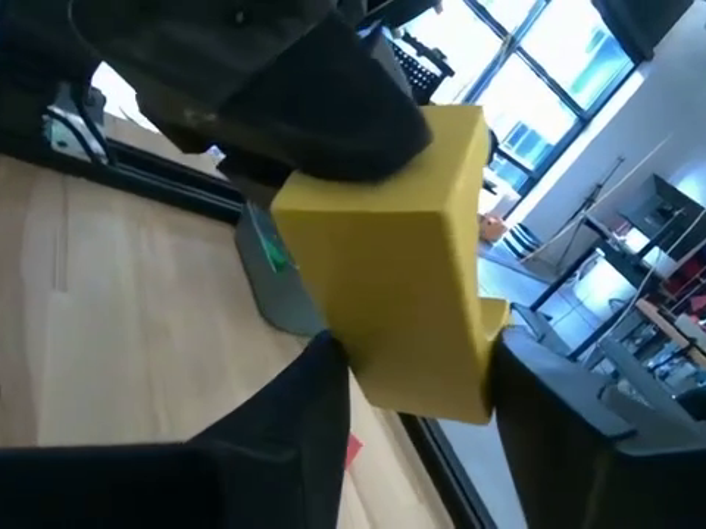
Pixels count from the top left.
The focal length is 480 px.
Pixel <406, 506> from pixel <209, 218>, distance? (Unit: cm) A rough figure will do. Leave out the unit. 40
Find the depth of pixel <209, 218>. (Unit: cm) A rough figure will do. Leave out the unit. 60
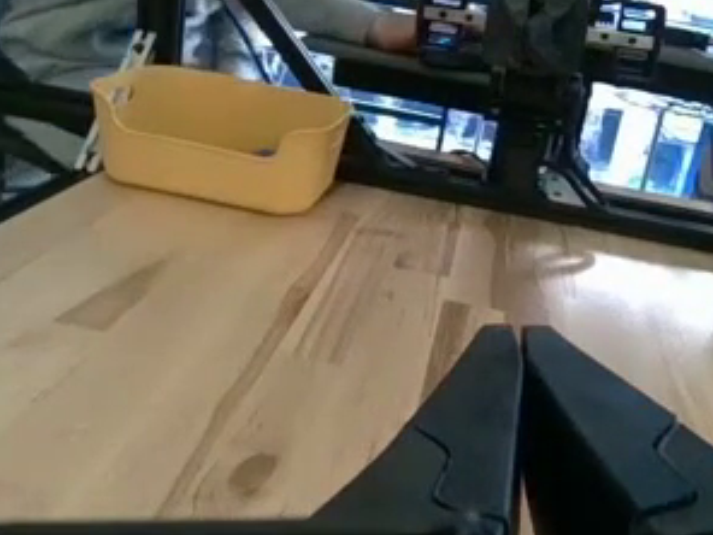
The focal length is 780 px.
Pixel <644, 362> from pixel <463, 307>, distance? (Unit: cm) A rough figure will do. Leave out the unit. 13
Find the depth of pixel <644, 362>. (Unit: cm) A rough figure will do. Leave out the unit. 51
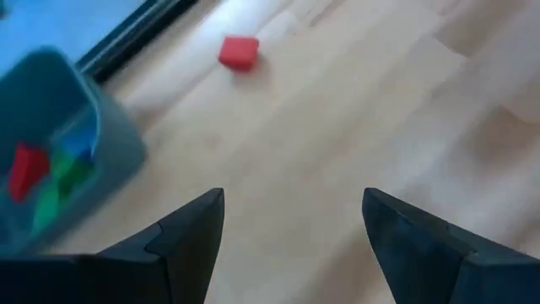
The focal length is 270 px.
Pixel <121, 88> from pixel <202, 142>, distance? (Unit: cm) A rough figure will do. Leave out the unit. 14
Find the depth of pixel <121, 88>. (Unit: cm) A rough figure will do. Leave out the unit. 33
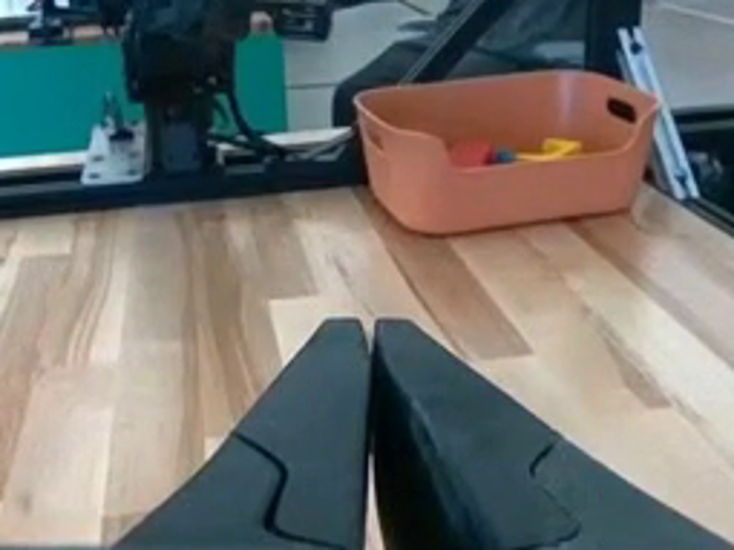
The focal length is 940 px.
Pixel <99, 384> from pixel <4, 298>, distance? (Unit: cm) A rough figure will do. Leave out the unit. 15
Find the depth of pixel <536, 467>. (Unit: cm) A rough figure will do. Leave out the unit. 7
